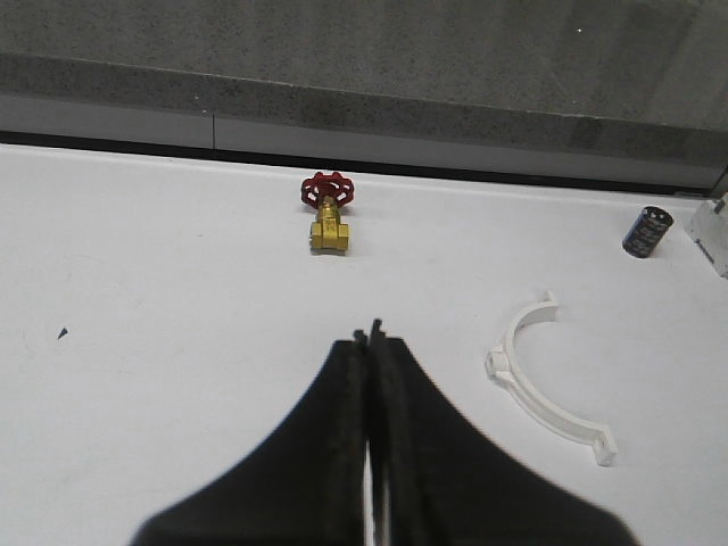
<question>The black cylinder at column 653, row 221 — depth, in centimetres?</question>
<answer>Somewhere near 55.4 centimetres.</answer>
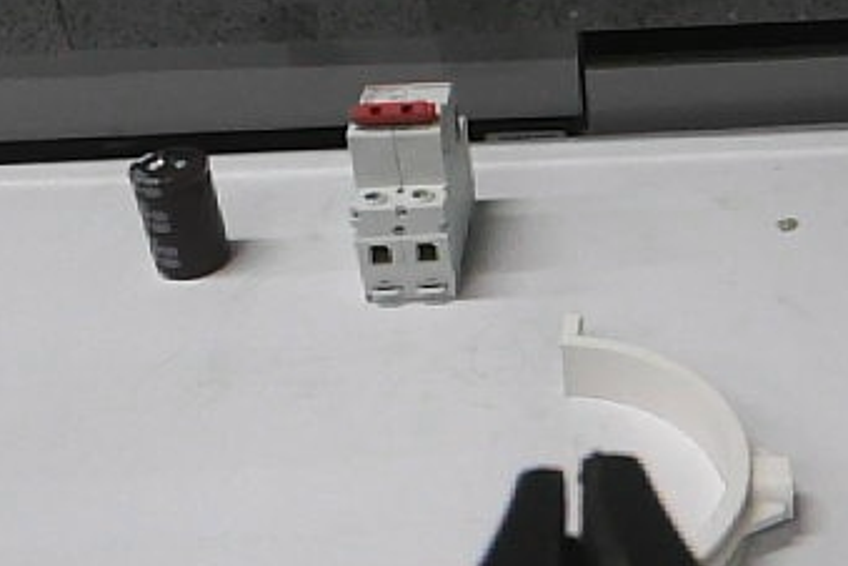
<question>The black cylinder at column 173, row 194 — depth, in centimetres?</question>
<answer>Somewhere near 47.1 centimetres.</answer>
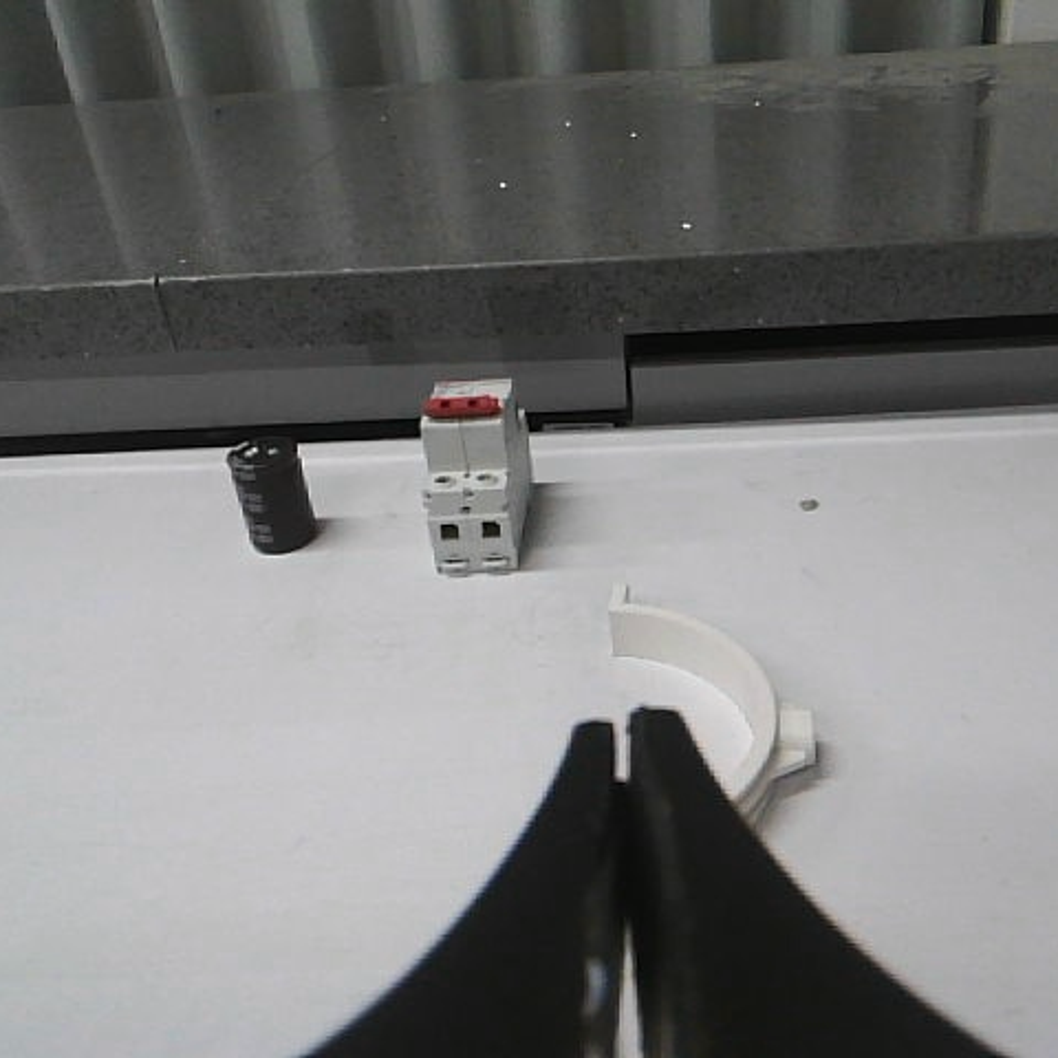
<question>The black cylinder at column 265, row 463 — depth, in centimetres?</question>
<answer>Somewhere near 46.7 centimetres.</answer>
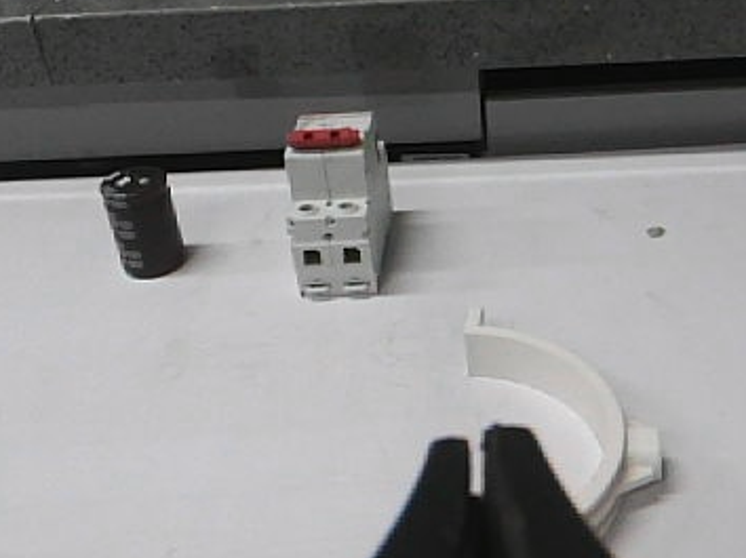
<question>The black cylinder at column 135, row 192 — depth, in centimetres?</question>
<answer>Somewhere near 46.8 centimetres.</answer>
